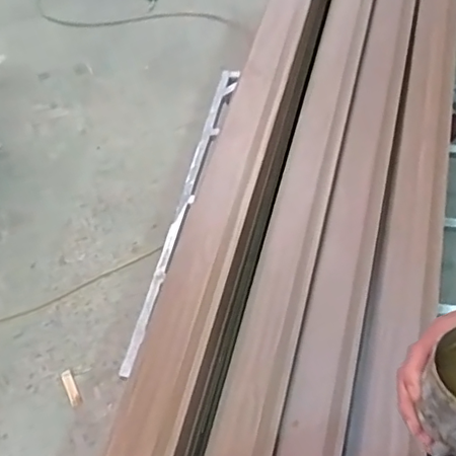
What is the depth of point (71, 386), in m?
1.69
